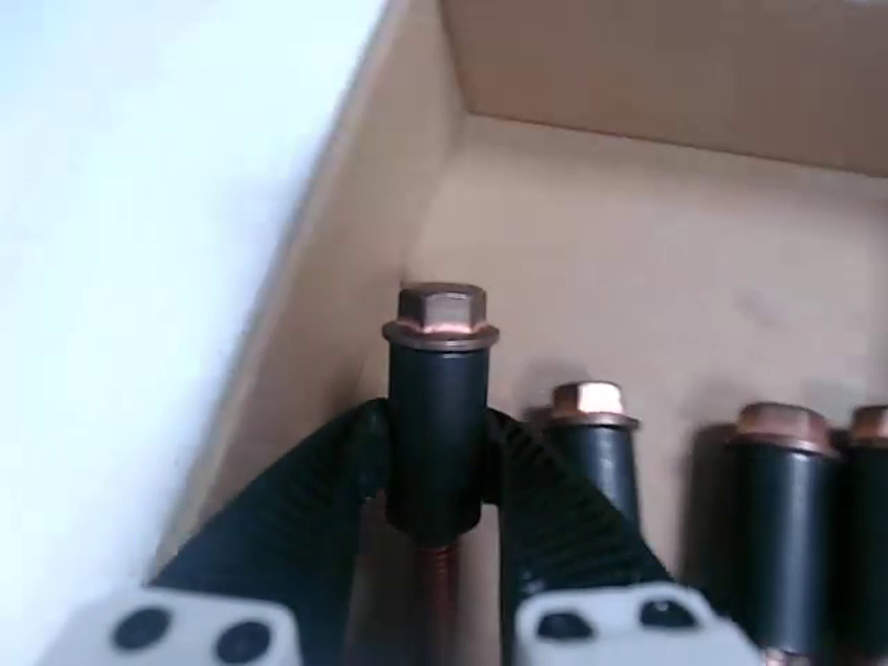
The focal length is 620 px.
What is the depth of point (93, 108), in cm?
22.0
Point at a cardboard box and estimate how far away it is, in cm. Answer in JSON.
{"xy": [666, 83], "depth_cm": 14.9}
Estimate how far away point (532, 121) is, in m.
0.177
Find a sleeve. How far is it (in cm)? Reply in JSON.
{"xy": [433, 418], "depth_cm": 11.9}
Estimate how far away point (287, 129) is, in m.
0.202
